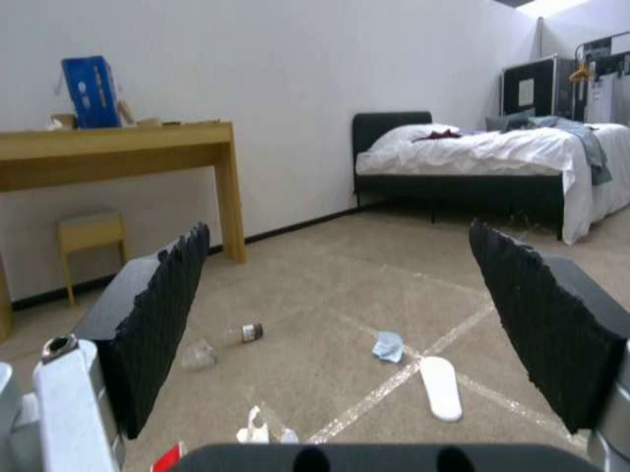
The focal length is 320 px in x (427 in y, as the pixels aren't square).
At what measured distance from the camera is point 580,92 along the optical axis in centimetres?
467.9

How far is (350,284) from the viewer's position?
5.870ft

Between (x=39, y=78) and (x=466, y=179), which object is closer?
(x=39, y=78)

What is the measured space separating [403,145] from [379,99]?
2.595ft

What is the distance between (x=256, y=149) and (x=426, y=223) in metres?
1.576

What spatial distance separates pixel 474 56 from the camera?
4.706m

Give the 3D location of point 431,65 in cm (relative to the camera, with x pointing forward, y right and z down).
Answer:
(414.9, 149.9, -166.3)

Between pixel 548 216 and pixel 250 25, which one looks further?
pixel 250 25

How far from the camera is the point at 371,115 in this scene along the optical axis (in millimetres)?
3569

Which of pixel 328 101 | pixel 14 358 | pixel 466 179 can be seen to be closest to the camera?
pixel 14 358

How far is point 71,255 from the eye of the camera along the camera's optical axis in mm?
2065

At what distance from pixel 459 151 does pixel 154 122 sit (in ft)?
7.438

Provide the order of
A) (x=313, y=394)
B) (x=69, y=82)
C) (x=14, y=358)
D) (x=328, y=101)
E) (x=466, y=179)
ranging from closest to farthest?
(x=313, y=394) → (x=14, y=358) → (x=69, y=82) → (x=466, y=179) → (x=328, y=101)

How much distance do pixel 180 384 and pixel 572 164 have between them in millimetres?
2325

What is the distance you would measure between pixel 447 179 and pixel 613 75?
11.740ft

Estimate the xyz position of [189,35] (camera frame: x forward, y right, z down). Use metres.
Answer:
(2.405, -0.960, -1.141)

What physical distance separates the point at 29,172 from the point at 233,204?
1.153m

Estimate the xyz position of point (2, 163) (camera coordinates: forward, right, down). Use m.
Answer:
(1.679, -1.652, -0.286)

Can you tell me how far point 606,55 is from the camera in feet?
14.334

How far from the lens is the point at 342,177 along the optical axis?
11.201 ft

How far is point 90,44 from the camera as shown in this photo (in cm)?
205.5

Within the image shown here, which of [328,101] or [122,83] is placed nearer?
[122,83]

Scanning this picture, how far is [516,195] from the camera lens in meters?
2.273
